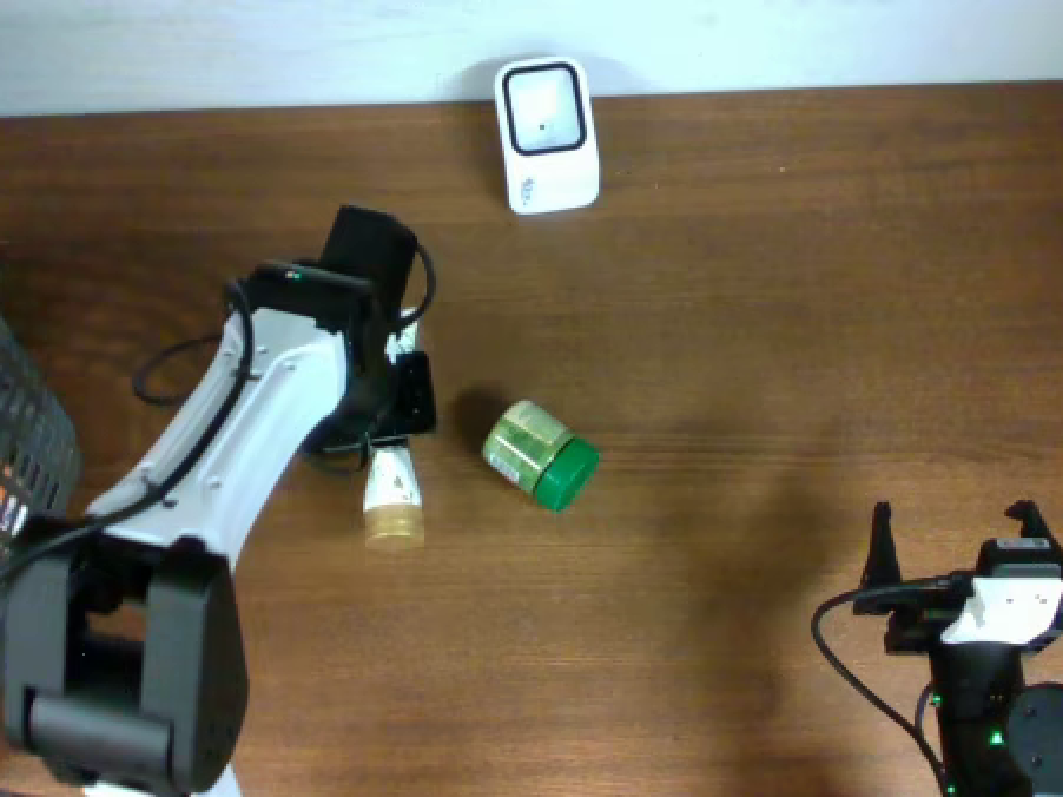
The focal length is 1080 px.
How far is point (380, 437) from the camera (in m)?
0.780
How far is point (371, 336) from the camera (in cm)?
63.3
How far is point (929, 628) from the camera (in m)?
0.704
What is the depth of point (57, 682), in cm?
46.4
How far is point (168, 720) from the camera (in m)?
0.461
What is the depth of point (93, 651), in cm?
49.0
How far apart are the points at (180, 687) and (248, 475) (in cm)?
10.9
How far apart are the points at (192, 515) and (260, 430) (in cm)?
6.6
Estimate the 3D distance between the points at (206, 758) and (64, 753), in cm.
6.1
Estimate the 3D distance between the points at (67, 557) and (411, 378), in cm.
36.7
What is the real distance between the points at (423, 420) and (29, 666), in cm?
36.2
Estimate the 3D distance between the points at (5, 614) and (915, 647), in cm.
56.8
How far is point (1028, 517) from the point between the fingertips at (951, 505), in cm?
5.1
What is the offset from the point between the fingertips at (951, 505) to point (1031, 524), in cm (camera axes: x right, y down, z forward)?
4.5, 1.1, -2.7
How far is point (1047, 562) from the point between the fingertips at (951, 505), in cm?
7.6
